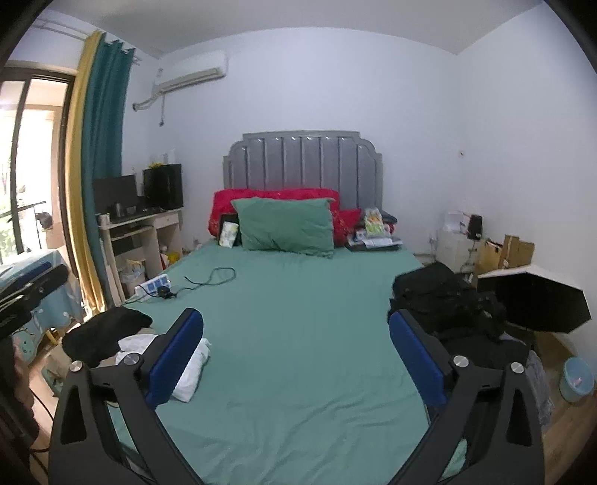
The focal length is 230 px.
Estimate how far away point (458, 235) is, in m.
1.855
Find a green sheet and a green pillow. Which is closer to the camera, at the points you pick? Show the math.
Green sheet: at (305, 394), depth ≈ 45.7 cm
Green pillow: at (295, 226), depth ≈ 141.1 cm
Compare the depths: 45.7 < 141.1
Answer: green sheet
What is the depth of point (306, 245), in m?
1.408
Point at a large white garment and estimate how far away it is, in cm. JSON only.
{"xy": [137, 344], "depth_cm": 49.9}
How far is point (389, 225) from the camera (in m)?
1.606
